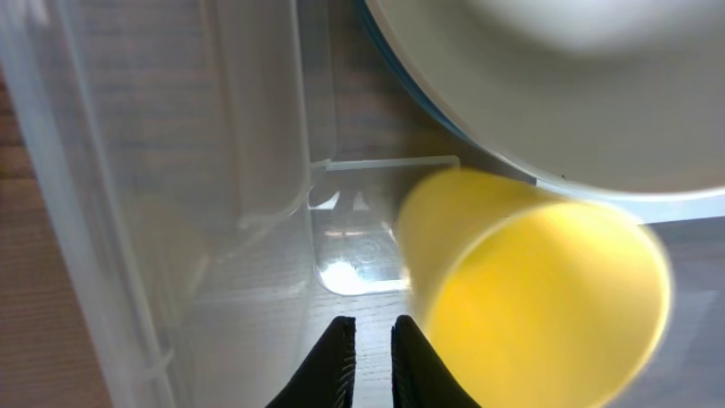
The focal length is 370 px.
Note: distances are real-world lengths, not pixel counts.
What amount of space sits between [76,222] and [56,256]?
22 millimetres

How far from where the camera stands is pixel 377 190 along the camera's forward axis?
0.604 feet

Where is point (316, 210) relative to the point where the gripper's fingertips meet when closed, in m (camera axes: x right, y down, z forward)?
(-0.023, -0.031, 0.090)

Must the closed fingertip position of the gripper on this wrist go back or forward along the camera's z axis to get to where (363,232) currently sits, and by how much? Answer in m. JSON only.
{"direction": "forward", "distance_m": 0.095}

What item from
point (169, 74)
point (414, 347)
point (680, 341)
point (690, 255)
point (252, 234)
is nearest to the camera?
point (414, 347)

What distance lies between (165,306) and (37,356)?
0.077 meters

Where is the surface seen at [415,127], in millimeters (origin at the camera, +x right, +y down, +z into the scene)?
(24, -37, 176)

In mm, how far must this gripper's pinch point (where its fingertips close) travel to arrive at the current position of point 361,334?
122

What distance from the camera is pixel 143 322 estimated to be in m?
0.197

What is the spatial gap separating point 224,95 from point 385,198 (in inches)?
3.52

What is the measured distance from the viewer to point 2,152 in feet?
0.541

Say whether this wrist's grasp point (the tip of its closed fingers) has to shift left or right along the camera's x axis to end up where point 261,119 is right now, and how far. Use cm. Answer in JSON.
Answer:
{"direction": "left", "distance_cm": 4.7}

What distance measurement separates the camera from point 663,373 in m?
0.242

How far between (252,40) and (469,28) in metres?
0.092

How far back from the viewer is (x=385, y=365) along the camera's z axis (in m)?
0.219

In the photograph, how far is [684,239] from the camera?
8.13 inches

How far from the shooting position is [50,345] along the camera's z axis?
197mm

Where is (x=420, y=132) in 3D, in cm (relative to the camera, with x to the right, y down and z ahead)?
(2.7, -3.5, 17.7)

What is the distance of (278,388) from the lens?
6.4 centimetres

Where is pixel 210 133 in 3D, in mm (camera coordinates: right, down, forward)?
(-72, -33, 170)

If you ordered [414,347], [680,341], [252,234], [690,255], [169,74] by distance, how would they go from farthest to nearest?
[680,341]
[690,255]
[252,234]
[169,74]
[414,347]

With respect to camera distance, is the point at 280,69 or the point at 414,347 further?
the point at 280,69

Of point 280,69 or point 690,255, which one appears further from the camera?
point 690,255

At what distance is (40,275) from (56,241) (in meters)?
0.022

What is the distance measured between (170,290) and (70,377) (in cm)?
8.2

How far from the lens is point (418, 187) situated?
0.181 m

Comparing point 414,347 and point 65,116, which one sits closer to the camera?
point 414,347
